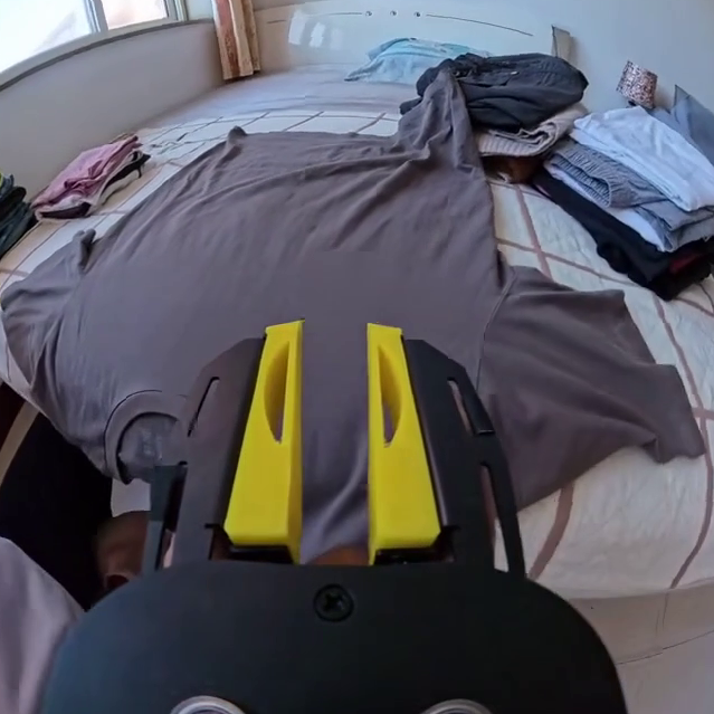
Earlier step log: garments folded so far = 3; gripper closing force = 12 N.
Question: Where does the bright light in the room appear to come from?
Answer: Bright daylight comes in through the window at the upper left.

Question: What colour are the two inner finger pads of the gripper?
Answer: The two finger pads are yellow.

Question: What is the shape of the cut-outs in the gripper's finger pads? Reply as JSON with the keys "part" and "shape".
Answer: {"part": "finger pad cut-outs", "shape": "elongated half-oval"}

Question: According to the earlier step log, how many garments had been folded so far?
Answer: The log says 3 garments had been folded so far.

Question: How far is the quilted bed at (609,515) away from the chocolate short-sleeve shirt at (319,236)?
Answer: 16.3 inches.

